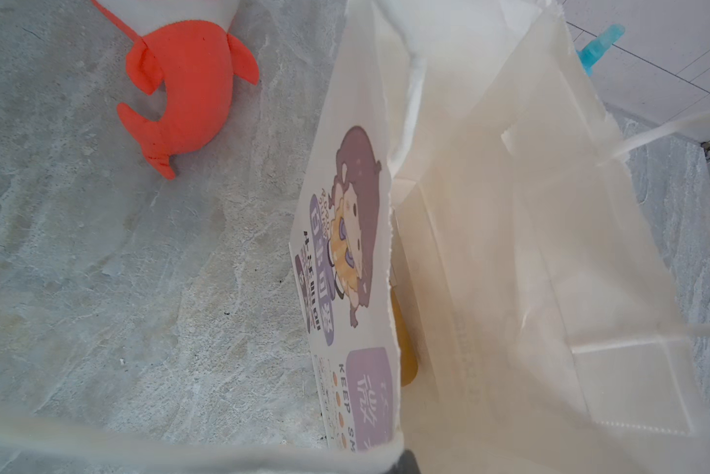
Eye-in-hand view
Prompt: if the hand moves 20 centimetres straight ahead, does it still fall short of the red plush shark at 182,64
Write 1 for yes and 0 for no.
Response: 1

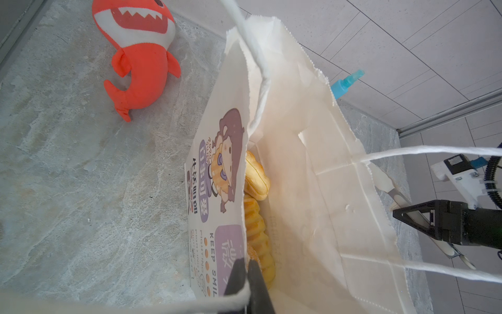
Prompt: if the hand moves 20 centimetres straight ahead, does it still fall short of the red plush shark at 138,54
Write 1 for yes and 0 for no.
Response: 1

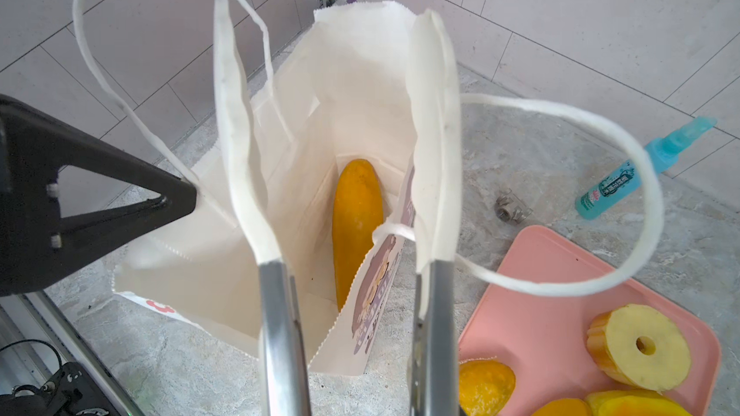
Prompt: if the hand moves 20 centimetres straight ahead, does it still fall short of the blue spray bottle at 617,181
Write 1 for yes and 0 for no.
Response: 1

